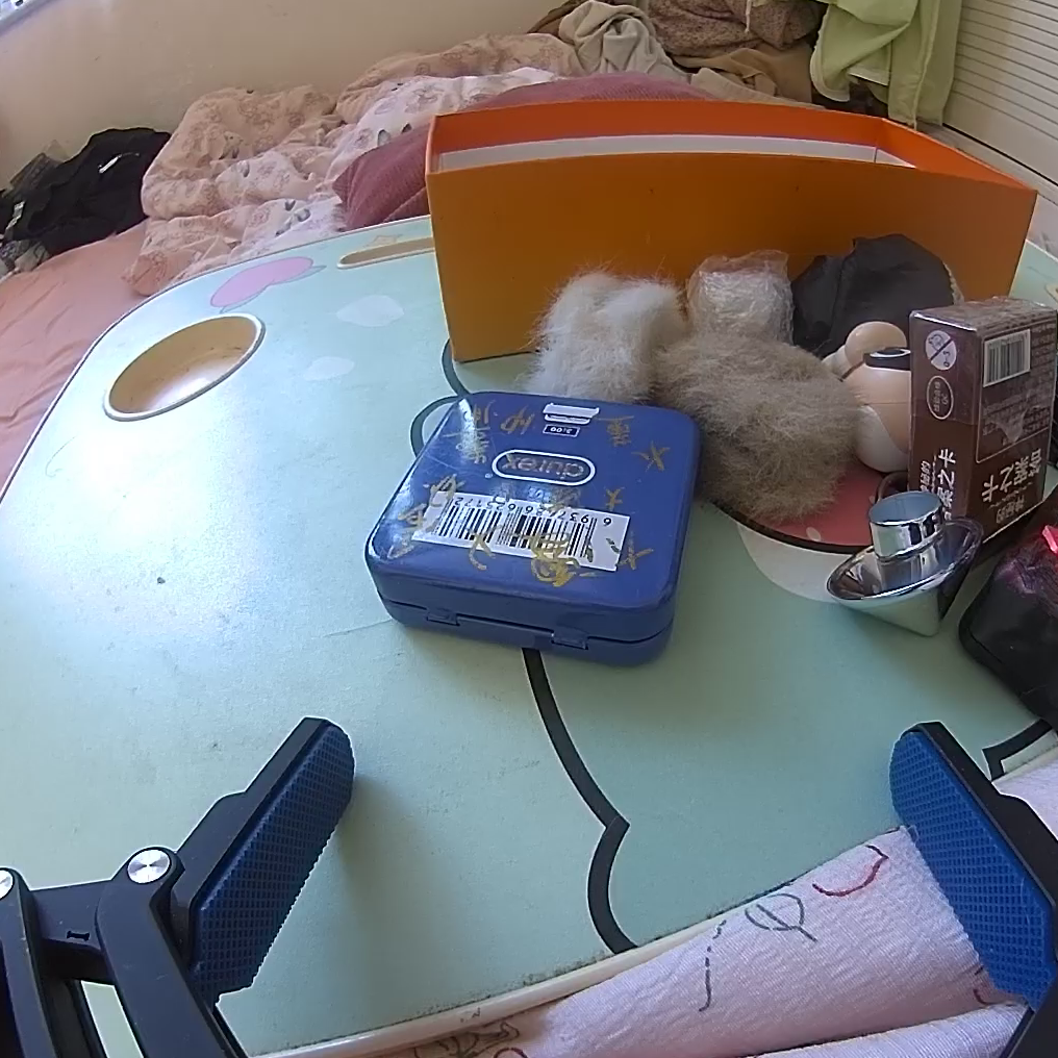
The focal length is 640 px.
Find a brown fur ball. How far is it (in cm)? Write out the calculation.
Position in the image: (776, 419)
Edges: (680, 411), (852, 450)
Apparent size = sqrt((852 - 680)^2 + (450 - 411)^2) = 176 px
Actual size: about 4.7 cm
Distance from the camera = focal length * actual size / apparent size = 640 * 4.7 / 176 = 17.1 cm
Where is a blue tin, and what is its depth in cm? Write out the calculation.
Position in the image: (538, 522)
Edges: (396, 494), (683, 544)
Apparent size = sqrt((683 - 396)^2 + (544 - 494)^2) = 291 px
Actual size: about 6.7 cm
Distance from the camera = focal length * actual size / apparent size = 640 * 6.7 / 291 = 14.7 cm
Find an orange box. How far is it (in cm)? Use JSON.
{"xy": [545, 193], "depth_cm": 18.8}
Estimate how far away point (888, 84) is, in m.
0.83
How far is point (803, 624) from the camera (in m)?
0.15
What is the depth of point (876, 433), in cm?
16.9
